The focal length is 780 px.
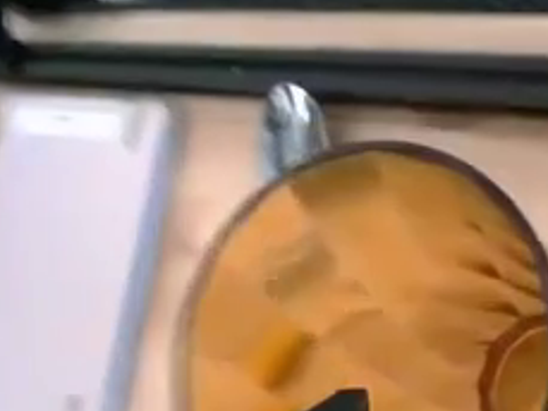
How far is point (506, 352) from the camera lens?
292 mm

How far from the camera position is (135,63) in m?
0.45

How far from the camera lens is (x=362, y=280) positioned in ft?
1.12

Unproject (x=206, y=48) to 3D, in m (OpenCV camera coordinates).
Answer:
(-0.030, -0.076, 0.415)

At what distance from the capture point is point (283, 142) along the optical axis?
36.3 centimetres

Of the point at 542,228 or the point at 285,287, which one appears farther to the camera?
the point at 285,287

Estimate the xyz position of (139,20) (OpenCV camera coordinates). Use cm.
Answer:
(-6.7, -9.7, 45.8)

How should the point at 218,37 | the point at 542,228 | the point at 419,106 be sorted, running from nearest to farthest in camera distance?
the point at 542,228 < the point at 419,106 < the point at 218,37

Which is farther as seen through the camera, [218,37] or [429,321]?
[218,37]

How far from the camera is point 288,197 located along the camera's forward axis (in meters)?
0.37

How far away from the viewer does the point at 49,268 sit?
1.475 feet

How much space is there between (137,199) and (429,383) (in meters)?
0.18

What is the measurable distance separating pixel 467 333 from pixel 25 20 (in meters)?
0.34

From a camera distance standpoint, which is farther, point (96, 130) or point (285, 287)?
point (96, 130)

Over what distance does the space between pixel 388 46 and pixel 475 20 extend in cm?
4.0

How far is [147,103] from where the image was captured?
0.43 m

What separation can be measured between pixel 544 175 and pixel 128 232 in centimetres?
21.5

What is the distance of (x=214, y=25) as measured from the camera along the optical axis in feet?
1.38

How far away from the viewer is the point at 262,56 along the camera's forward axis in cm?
39.1

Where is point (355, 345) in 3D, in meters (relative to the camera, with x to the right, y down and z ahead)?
(0.035, 0.060, 0.336)

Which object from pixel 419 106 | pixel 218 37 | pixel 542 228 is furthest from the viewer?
pixel 218 37

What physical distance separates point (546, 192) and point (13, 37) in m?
0.34
